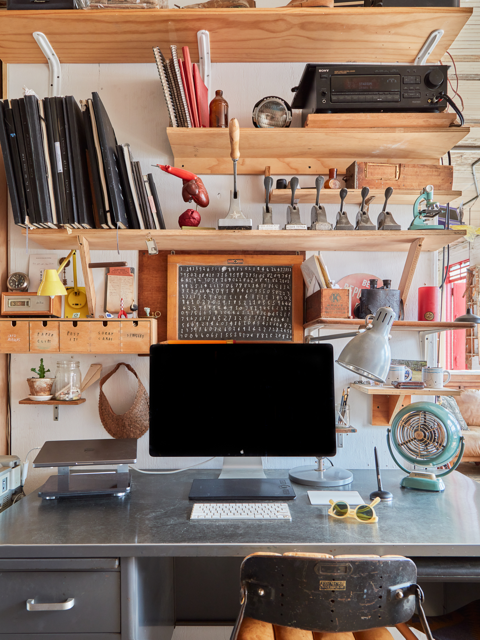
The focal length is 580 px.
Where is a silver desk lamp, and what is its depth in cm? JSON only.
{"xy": [363, 364], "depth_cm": 170.3}
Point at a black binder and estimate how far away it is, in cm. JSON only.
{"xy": [109, 161], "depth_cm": 193.3}
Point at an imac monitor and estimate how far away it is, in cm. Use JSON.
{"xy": [241, 410], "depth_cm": 191.3}
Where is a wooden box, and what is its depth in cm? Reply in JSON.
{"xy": [397, 177], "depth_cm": 213.9}
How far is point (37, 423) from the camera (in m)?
2.18
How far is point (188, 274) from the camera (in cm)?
217.6
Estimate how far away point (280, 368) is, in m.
1.93
